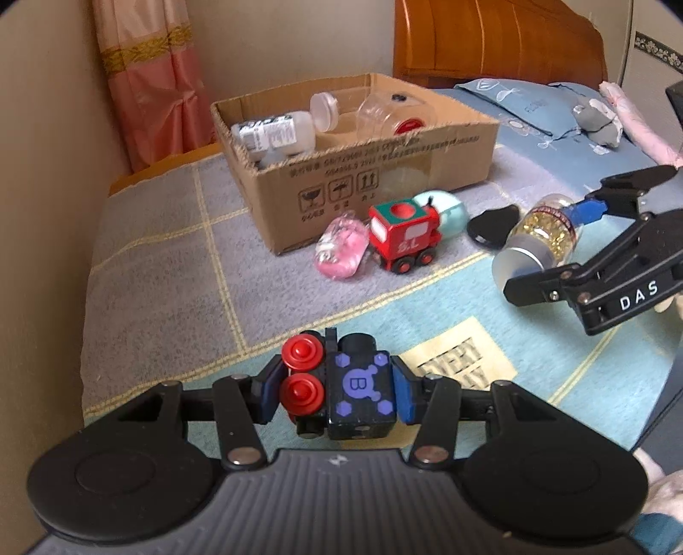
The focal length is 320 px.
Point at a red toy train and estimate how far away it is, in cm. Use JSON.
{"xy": [404, 228], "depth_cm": 19.8}
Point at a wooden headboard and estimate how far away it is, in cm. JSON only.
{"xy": [447, 43], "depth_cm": 82.5}
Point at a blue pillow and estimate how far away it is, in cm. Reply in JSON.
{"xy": [537, 105], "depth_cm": 74.7}
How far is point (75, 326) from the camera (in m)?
0.267
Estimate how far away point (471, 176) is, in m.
0.291
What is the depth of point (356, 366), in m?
0.133
